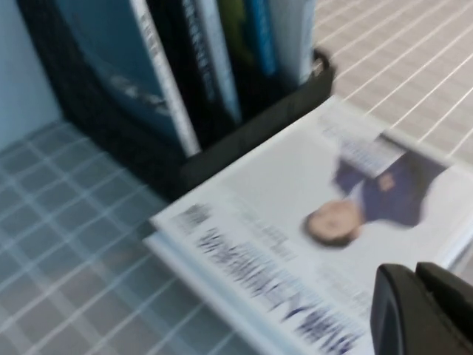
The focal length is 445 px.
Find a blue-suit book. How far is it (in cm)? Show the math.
Location: (317, 214)
Edges: (323, 204), (350, 242)
Size in pixels = √((350 - 323)² + (242 - 204)²) = 47 px
Real size ≈ 4.8 cm
Depth = focal length · real size / size in pixels = 445 · 4.8 / 47 = 45.4 cm
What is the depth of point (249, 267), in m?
0.412
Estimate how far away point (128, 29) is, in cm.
35.2
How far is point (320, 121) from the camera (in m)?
0.539
